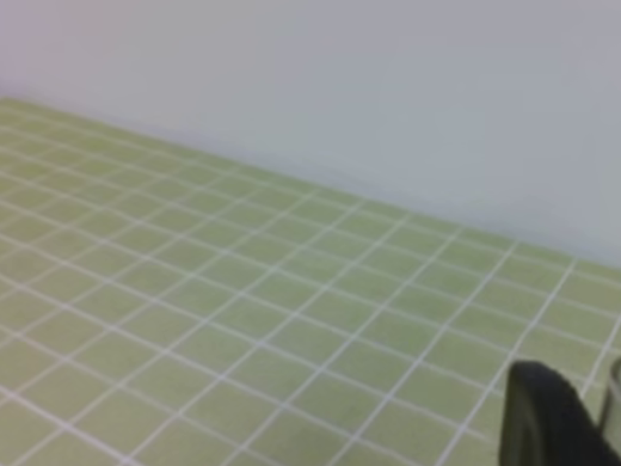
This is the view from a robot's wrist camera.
> distance from camera to the surface at [106, 102]? Use a full sentence.
The photo places the surface at [106, 102] at a depth of 822 mm.
> From the camera's point of view, is the surface at [125, 368] or the surface at [461, 274] farther away? Use a full sentence.
Of the surface at [461, 274] and the surface at [125, 368], the one with the larger depth is the surface at [461, 274].
> how far away is the surface at [615, 46] from the camera in this shot
Use a full sentence.
The range from the camera to the surface at [615, 46] is 498 mm.
> The surface at [330, 404] — depth? Use a full sentence.
The camera depth at the surface at [330, 404] is 424 mm.
> what depth is the surface at [148, 282] at
Use a full sentence.
The estimated depth of the surface at [148, 282] from the camera is 540 mm.
> For this image, determine the depth of the surface at [44, 307]. Use a full sentence.
From the viewpoint of this photo, the surface at [44, 307] is 511 mm away.
> How much is the distance from the surface at [461, 274] to the surface at [330, 404]? Use a full sentence.
A string stretched from the surface at [461, 274] to the surface at [330, 404] would measure 178 mm.
